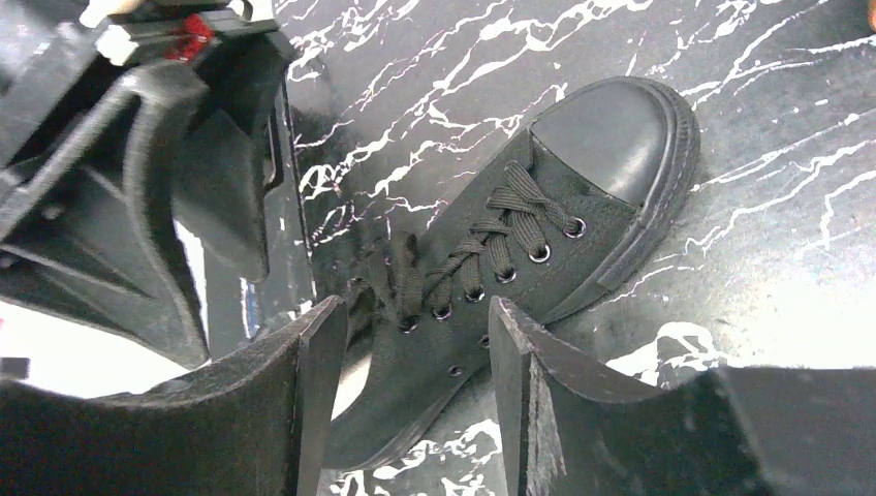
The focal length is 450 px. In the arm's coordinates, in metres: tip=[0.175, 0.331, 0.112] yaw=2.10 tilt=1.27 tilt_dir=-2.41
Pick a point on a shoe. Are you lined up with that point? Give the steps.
Shoe: at (555, 222)
Going straight down, the gripper lands at: (479, 326)
Gap right in the picture ≈ 0.037 m
Gap up in the picture ≈ 0.039 m
Picture right, in the arm's axes = (cos(yaw), sin(yaw)) = (cos(2.10), sin(2.10)) = (-0.505, 0.863)
Picture up, in the arm's axes = (-sin(yaw), cos(yaw)) = (-0.863, -0.505)
Move = gap right * picture right + gap up * picture up = 0.037 * (-0.505, 0.863) + 0.039 * (-0.863, -0.505) = (-0.052, 0.012) m
Goal = tip + move = (0.175, 0.331) + (-0.052, 0.012) = (0.123, 0.343) m
Distance to move = sqrt((-0.052)^2 + 0.012^2) = 0.053 m
Lined up (within 0.02 m)? 0.053 >= 0.02, so no
